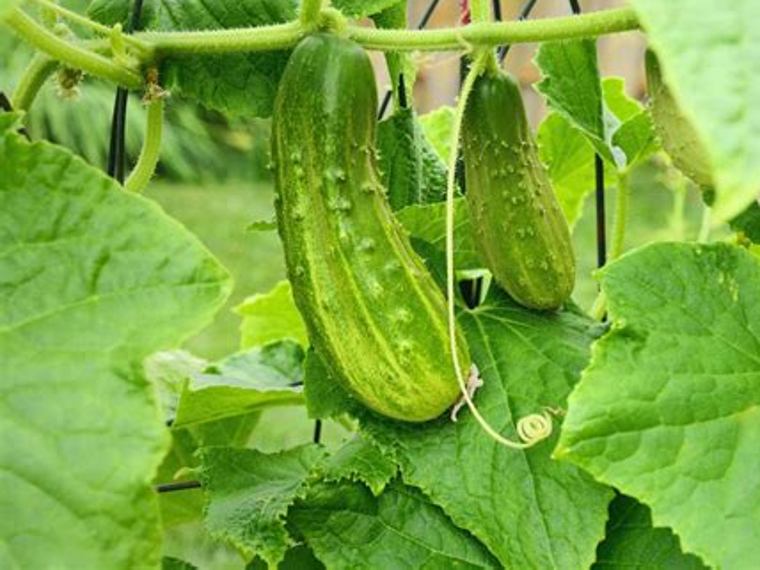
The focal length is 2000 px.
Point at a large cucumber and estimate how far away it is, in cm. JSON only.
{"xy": [354, 240], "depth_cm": 70.4}
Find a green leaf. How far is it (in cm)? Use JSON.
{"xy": [244, 384], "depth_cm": 84.9}
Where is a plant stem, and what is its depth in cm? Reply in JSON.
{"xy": [396, 36], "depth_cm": 72.2}
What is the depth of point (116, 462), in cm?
59.6
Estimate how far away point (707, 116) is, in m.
0.487
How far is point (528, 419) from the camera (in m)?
0.720
